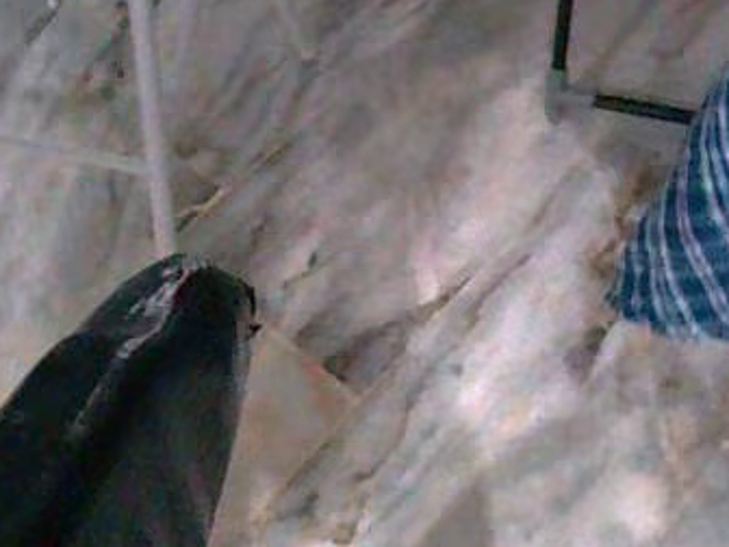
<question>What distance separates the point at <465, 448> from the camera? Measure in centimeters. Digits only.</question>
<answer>81.4</answer>
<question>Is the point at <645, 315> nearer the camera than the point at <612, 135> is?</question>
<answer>yes</answer>
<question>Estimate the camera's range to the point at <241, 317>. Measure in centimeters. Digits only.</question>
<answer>9.9</answer>
